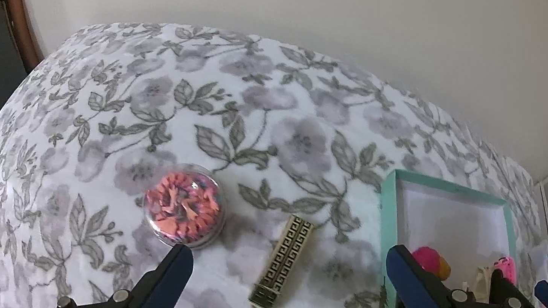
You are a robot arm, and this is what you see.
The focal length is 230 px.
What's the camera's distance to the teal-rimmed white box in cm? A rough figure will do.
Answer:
23
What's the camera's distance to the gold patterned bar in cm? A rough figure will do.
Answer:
18
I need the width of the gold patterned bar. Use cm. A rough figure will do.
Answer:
2
